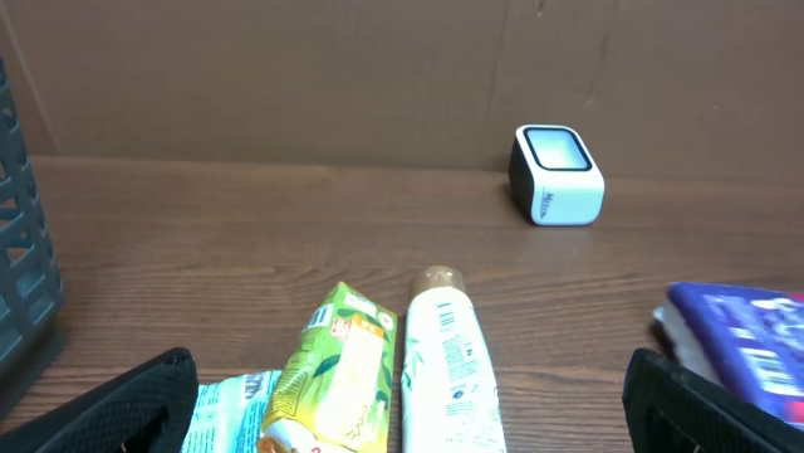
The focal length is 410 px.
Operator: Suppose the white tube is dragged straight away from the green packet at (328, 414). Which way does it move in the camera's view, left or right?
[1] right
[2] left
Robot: 1
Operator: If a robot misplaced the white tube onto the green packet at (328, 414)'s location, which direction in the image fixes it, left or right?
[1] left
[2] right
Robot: 2
